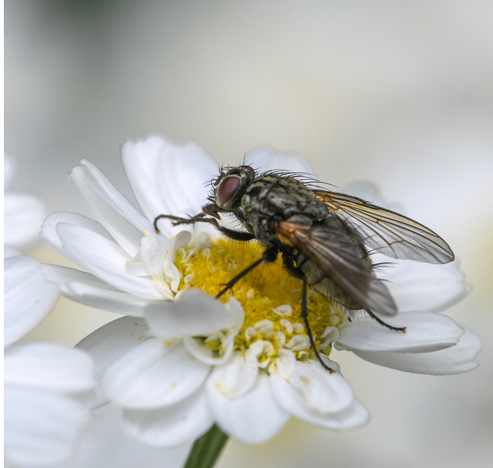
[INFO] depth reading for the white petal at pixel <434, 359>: 3.0 cm
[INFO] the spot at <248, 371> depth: 2.7 cm
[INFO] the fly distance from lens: 2.8 cm
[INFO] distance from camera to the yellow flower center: 2.9 cm
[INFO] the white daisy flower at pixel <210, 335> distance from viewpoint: 2.7 cm
